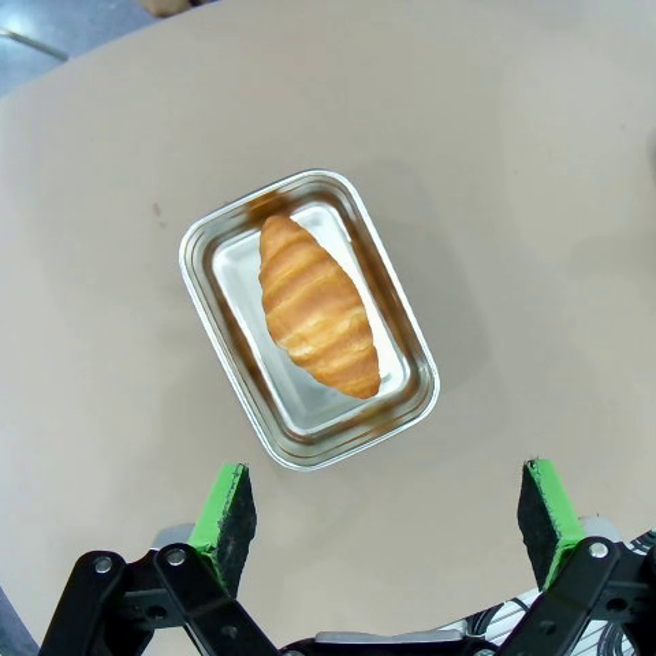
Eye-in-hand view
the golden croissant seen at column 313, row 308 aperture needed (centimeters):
6.6
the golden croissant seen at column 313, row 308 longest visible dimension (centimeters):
12.2
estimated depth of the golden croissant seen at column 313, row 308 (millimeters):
328
